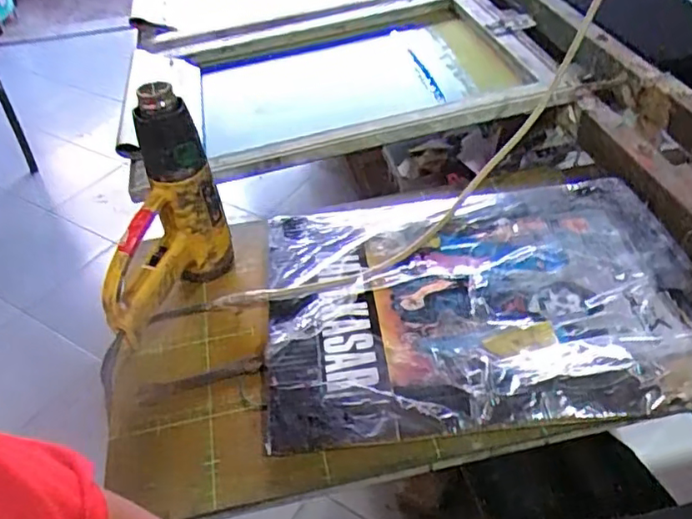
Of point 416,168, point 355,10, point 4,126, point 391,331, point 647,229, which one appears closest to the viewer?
point 391,331

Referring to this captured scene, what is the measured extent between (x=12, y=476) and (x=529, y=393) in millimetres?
429

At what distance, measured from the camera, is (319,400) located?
578 millimetres

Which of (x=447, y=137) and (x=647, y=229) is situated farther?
(x=447, y=137)

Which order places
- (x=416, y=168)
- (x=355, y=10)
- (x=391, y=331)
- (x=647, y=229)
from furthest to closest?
(x=416, y=168) > (x=355, y=10) > (x=647, y=229) > (x=391, y=331)

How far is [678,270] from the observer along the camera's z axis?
0.654 metres

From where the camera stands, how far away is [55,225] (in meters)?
2.328

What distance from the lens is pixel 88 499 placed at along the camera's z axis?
0.326m

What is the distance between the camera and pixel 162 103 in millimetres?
590

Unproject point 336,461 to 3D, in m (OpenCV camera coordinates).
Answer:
(-0.009, 0.183, 0.545)

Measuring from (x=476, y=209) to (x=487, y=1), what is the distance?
0.627 m

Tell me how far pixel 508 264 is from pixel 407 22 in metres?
0.721

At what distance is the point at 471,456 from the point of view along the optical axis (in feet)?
1.795

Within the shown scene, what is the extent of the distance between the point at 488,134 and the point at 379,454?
67.5 centimetres

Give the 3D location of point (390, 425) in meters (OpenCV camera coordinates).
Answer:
(0.041, 0.152, 0.554)

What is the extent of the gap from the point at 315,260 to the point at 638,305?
0.357 meters

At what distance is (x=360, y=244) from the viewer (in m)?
0.727

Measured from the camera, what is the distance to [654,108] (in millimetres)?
925

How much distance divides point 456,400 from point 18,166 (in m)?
2.339

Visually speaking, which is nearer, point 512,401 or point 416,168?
point 512,401

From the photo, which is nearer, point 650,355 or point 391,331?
point 650,355

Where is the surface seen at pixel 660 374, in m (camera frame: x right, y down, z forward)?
(0.290, 0.106, 0.557)

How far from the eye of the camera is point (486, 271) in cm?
68.2
